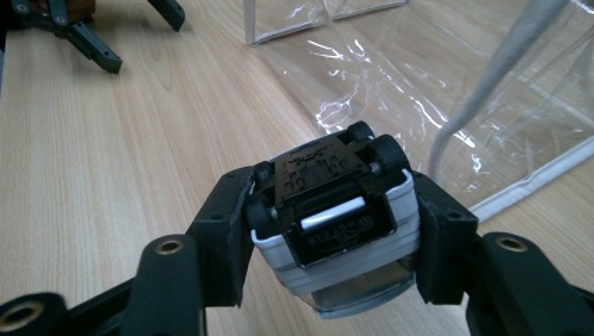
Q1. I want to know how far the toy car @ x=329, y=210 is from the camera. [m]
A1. 0.072 metres

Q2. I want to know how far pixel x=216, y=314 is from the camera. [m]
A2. 0.151 metres

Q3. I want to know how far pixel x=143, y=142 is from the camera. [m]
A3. 0.224 metres

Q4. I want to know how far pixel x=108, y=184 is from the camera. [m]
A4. 0.201 metres

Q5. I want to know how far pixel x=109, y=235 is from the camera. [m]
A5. 0.178 metres

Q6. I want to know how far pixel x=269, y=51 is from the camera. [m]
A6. 0.295 metres

